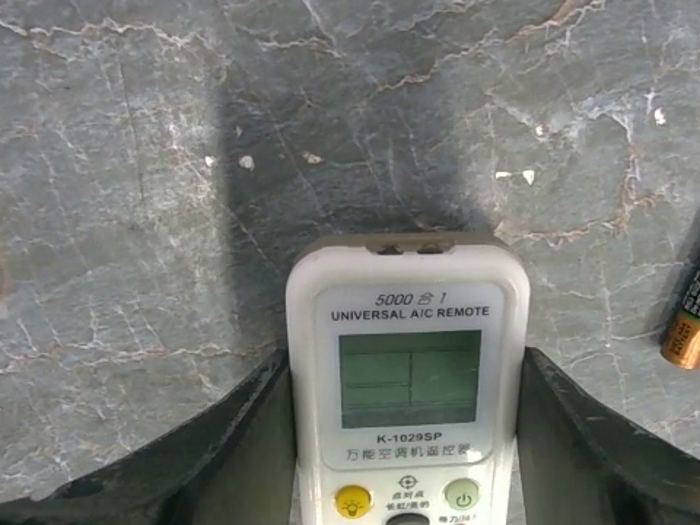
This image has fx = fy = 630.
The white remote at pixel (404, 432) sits 13 cm from the camera.
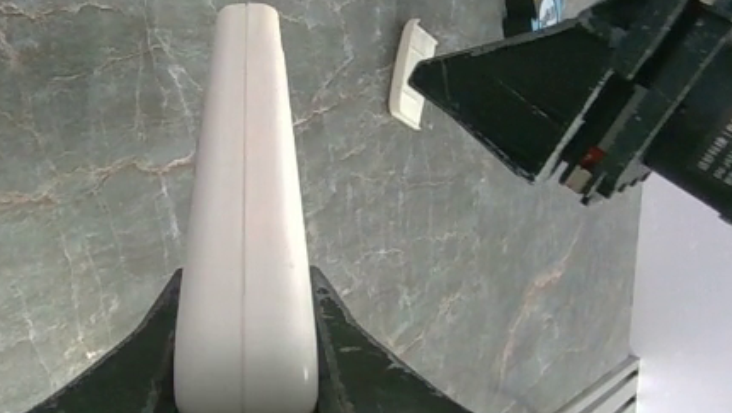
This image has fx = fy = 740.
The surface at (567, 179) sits 30 cm from the camera.
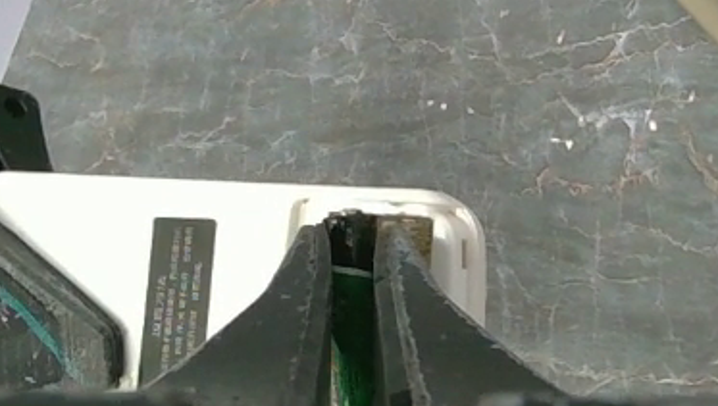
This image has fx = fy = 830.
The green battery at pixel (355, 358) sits 13 cm from the camera.
